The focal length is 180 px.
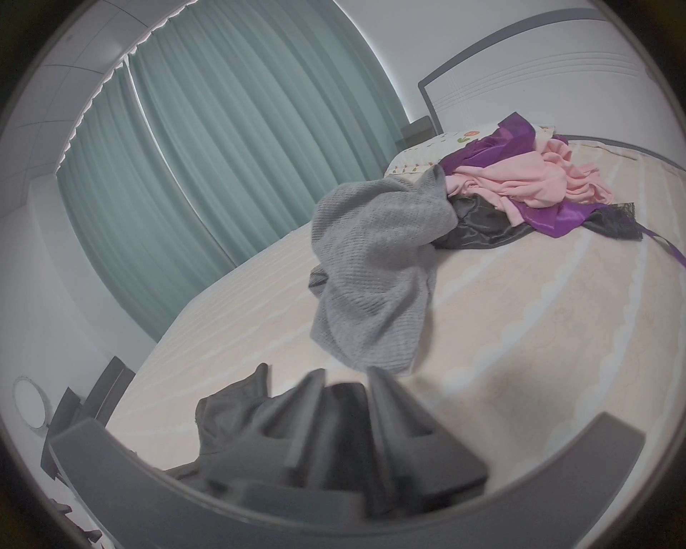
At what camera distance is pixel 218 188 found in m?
1.099

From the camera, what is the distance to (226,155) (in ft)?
3.316

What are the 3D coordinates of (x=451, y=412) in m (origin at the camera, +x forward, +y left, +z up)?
(0.089, -0.068, -0.086)

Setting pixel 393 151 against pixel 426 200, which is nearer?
pixel 426 200

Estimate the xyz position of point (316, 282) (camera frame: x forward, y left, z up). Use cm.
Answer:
(28.7, 4.1, -1.2)

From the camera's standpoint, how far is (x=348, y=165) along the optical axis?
1.195m

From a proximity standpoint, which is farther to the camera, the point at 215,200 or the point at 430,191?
the point at 215,200

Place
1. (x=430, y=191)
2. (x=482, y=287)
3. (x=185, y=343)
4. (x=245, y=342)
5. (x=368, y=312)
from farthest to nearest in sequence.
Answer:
(x=185, y=343), (x=245, y=342), (x=430, y=191), (x=482, y=287), (x=368, y=312)

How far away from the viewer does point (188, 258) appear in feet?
4.160

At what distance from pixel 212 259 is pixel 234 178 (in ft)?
2.167

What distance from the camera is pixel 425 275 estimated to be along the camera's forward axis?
185 mm

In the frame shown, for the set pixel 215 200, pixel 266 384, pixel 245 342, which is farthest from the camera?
pixel 215 200

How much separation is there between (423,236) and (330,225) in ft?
0.314

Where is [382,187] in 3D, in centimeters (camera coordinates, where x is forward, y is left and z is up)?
(17.6, -4.1, 9.0)

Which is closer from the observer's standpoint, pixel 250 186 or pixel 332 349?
pixel 332 349

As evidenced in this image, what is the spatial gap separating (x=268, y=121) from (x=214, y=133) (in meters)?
0.398

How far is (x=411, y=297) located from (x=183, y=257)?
178.7cm

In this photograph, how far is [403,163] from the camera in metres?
0.771

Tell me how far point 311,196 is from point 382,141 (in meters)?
0.683

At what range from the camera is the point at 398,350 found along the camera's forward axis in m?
0.109

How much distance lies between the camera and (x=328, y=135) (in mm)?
1082

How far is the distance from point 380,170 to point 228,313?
4.428ft

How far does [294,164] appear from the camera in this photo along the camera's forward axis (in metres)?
1.133
